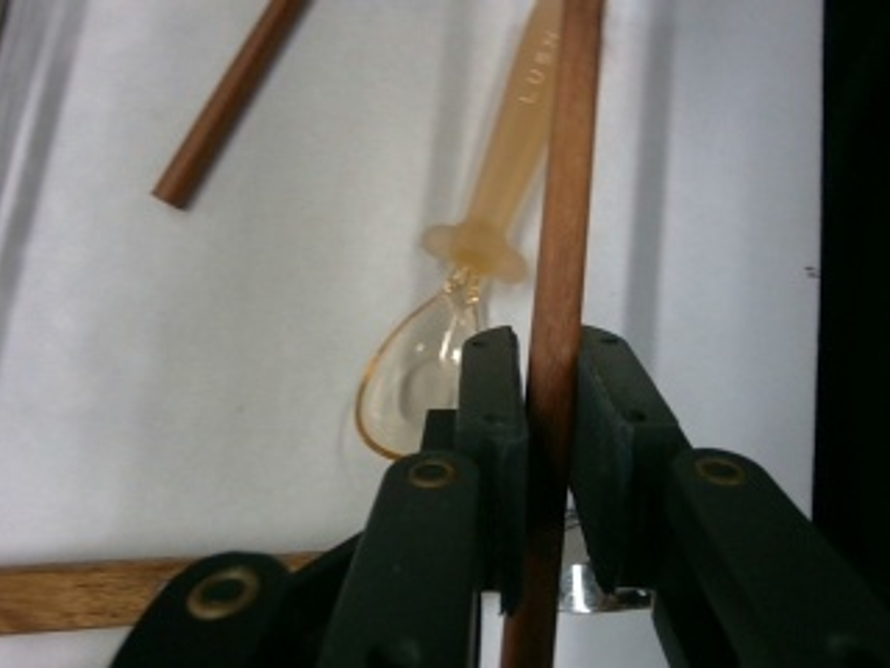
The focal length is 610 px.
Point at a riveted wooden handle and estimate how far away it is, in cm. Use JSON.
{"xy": [90, 594], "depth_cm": 14.1}
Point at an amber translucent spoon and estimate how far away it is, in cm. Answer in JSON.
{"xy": [410, 379], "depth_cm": 15.5}
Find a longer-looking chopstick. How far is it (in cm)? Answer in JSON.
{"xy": [549, 382], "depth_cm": 9.4}
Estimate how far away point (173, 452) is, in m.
0.157
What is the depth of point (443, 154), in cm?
16.6
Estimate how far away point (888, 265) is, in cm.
16.5
